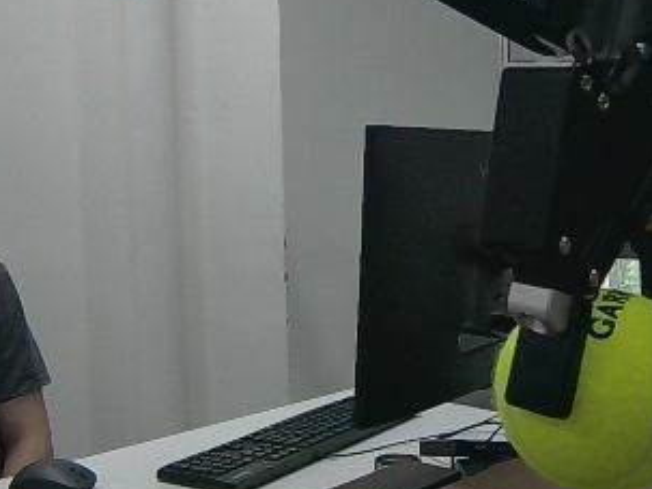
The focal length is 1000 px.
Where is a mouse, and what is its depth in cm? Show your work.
Location: (50, 479)
Endpoints: (11, 478), (95, 478)
Size in pixels = 95 − 11 = 84 px
Actual size ≈ 10.2 cm
Distance = focal length × actual size ÷ size in pixels = 1000 × 10.2 ÷ 84 = 121.4 cm
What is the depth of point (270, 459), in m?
1.32
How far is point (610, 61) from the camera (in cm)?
30.8
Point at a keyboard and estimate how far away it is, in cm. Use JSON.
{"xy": [285, 446], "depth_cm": 138.8}
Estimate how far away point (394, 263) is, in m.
1.04
